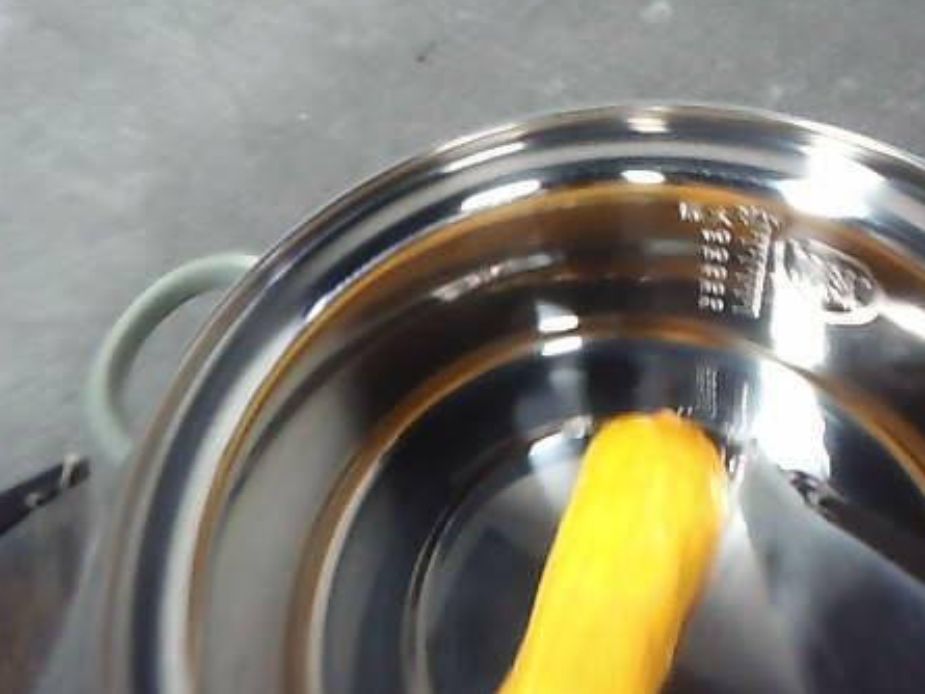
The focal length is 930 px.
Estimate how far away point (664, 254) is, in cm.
27.6
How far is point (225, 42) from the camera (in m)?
0.54
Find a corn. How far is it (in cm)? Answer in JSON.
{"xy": [616, 607], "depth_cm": 23.7}
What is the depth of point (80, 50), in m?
0.57
